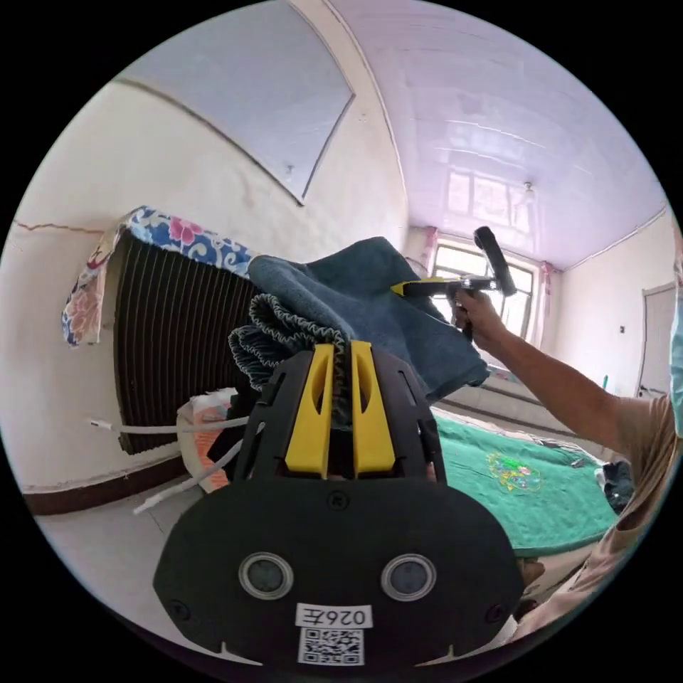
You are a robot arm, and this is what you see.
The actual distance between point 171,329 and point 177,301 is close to 9.3cm.
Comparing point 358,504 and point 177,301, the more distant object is point 177,301.
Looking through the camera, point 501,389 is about 168.3cm away.
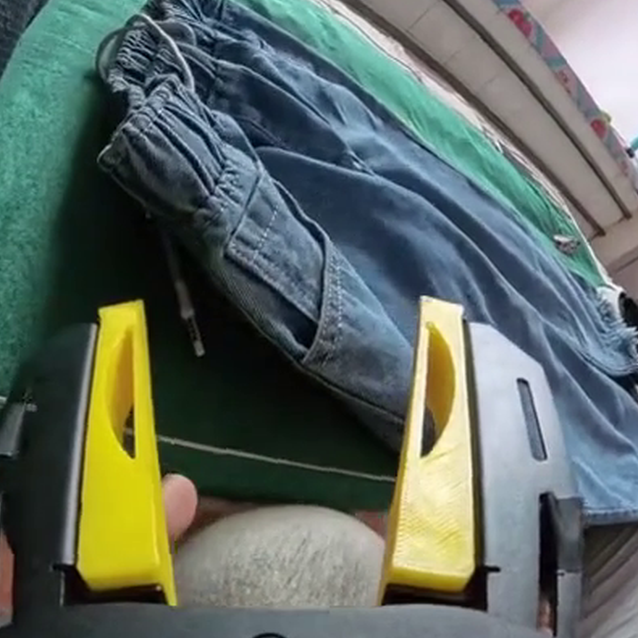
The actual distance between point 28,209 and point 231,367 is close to 16.1cm.
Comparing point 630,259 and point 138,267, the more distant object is point 630,259.
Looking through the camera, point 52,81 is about 27.6cm away.
